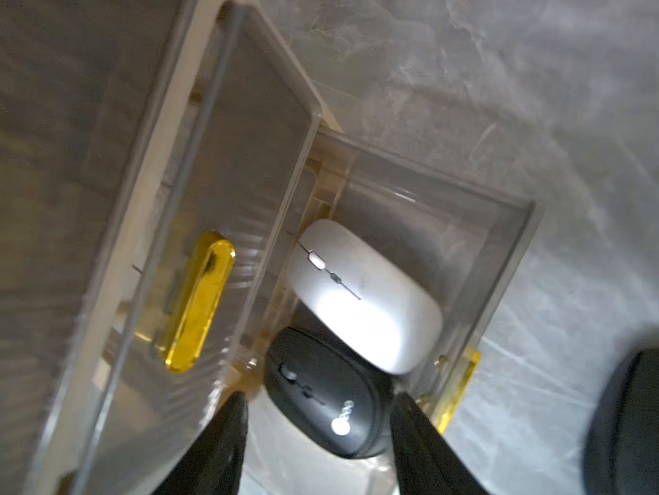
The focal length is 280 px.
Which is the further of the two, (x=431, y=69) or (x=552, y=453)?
(x=431, y=69)

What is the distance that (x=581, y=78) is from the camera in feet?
0.603

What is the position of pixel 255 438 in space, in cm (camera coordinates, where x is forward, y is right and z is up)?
(24.1, -6.4, -15.3)

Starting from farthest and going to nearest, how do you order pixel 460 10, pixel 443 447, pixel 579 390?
pixel 460 10 > pixel 579 390 > pixel 443 447

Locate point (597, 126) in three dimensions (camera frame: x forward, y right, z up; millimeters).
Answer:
(179, 162, 69)

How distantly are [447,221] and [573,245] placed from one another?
7.2 cm

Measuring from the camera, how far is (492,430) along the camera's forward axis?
0.607 feet

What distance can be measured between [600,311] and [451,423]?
109 millimetres

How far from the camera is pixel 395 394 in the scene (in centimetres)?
17.2

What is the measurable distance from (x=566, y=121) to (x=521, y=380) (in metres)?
0.154

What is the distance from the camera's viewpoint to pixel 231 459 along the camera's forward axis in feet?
0.267

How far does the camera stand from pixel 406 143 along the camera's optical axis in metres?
0.217

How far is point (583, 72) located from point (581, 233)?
0.095 metres

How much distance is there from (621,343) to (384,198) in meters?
0.159

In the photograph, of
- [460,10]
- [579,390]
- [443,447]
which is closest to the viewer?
[443,447]

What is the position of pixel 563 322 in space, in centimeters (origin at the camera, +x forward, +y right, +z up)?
(17.7, 14.1, -4.2)

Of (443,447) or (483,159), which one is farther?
(483,159)

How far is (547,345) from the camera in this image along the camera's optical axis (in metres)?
0.179

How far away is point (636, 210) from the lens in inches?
6.70

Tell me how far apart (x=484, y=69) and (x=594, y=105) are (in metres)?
0.068

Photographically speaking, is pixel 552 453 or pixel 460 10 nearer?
pixel 552 453

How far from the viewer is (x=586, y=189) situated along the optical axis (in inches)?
7.03

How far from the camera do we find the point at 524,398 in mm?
181
